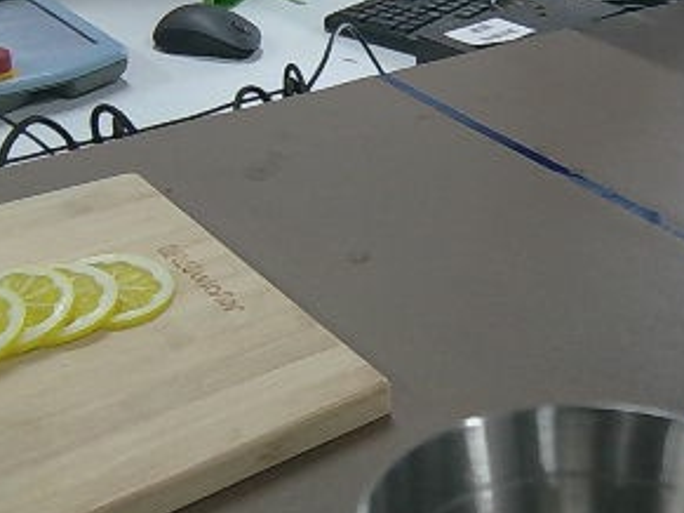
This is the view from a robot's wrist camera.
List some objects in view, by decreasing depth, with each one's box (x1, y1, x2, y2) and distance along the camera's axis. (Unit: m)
1. black computer mouse: [153, 2, 261, 59]; 1.088 m
2. lemon slice: [85, 254, 174, 329]; 0.504 m
3. lemon slice: [42, 261, 118, 344]; 0.488 m

